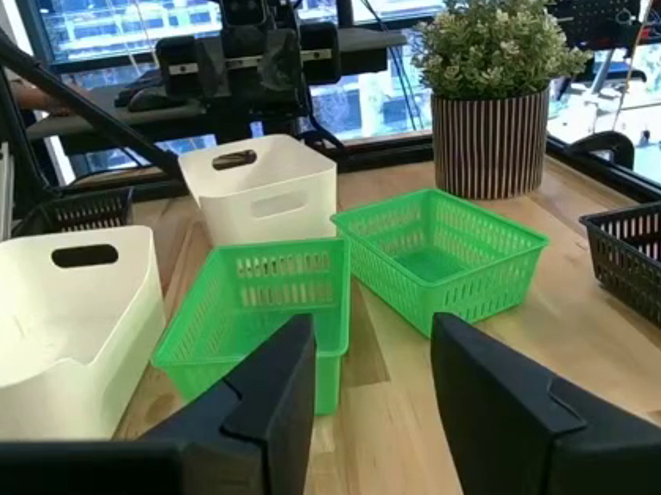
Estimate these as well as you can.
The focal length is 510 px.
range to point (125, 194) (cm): 65
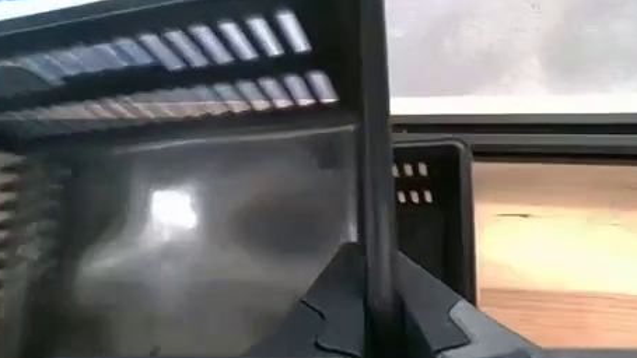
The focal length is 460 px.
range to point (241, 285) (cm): 17
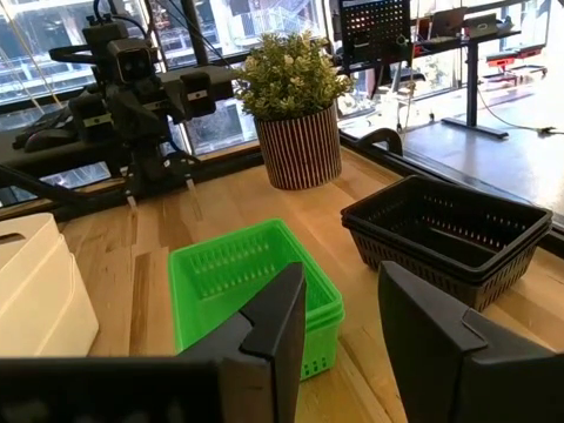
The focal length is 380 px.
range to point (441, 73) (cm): 361
